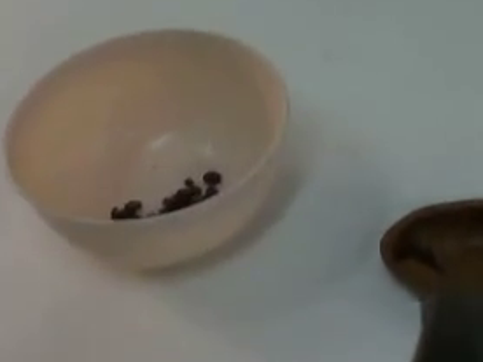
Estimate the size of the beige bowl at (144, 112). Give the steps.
Real span ≈ 14.3 cm
Edges: (61, 234), (248, 47)
Span in pixels = √((248 - 61)² + (234 - 47)²) = 264 px
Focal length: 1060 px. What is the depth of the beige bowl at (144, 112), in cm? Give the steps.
Depth = focal length · real span / span in pixels = 1060 · 14.3 / 264 = 57.4 cm
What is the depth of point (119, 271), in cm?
56.6
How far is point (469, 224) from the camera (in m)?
0.556
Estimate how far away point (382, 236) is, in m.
0.555
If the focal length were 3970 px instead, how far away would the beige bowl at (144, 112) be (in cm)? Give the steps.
Depth = focal length · real span / span in pixels = 3970 · 14.3 / 264 = 215.0 cm
